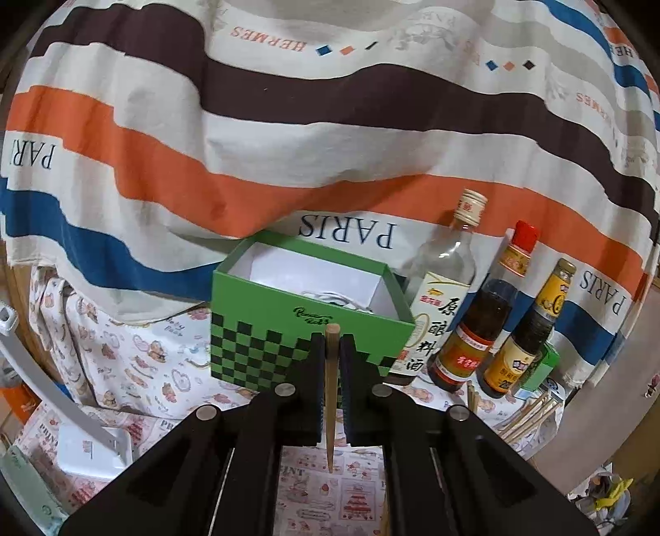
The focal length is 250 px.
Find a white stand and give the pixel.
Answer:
(50, 396)

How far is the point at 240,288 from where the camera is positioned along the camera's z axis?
190mm

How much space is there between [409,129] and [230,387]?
345mm

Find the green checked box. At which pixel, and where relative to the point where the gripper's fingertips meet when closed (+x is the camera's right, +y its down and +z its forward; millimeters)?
(305, 313), offset (-18, -4, 67)

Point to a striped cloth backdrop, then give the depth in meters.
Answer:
(289, 124), 0.196 meters

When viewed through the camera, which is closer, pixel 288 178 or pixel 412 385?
pixel 288 178

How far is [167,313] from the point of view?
0.282m

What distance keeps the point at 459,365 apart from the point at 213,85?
1.474 ft

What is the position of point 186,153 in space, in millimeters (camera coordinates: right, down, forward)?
(-130, -112, 187)

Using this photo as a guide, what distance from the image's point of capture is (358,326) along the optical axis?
0.202 meters

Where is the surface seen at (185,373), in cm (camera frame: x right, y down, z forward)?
(-18.0, 12.4, 26.5)

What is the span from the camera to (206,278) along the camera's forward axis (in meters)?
0.282

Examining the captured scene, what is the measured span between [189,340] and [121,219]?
164 millimetres

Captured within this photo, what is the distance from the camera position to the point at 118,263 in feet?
0.744

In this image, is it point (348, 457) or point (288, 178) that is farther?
point (348, 457)

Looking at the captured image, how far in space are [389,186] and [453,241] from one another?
98 mm

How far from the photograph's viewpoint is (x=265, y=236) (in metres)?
0.308

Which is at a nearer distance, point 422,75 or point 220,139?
point 422,75

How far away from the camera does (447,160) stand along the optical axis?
271mm

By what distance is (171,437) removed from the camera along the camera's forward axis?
51 mm

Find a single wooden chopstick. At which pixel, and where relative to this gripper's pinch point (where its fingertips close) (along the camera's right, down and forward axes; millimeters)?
[331,392], offset (2, 31, 2)
